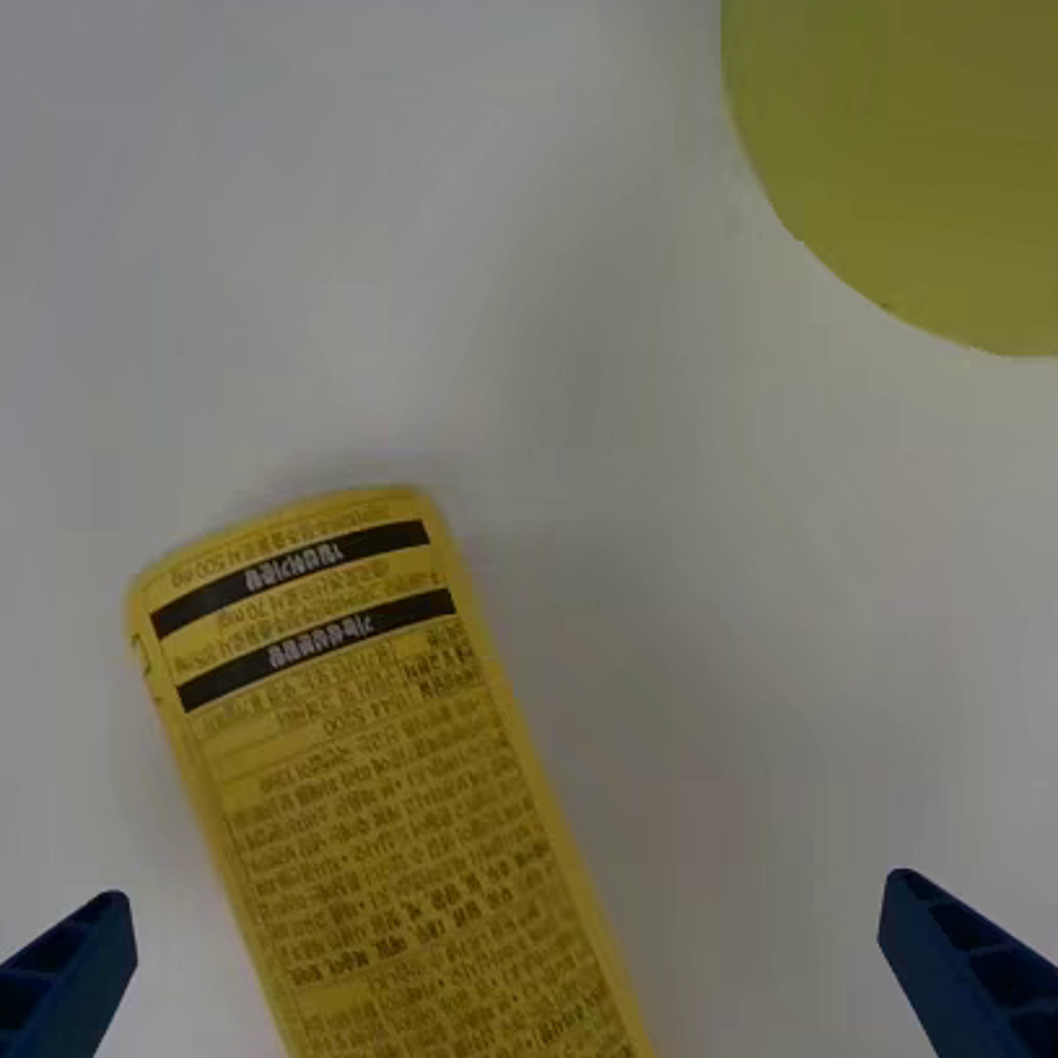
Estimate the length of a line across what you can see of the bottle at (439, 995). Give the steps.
Real size ~ 5.9 cm
Opposite edges: (289, 1056), (604, 930)
Apparent size = sqrt((604 - 289)**2 + (1056 - 930)**2) = 339 px
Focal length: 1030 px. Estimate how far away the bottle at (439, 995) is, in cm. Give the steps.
Distance = focal length * real size / apparent size = 1030 * 5.9 / 339 = 17.9 cm
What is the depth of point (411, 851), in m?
0.165
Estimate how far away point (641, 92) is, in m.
0.249
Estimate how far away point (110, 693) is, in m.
0.223
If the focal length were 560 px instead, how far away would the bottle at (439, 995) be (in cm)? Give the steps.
Distance = focal length * real size / apparent size = 560 * 5.9 / 339 = 9.7 cm
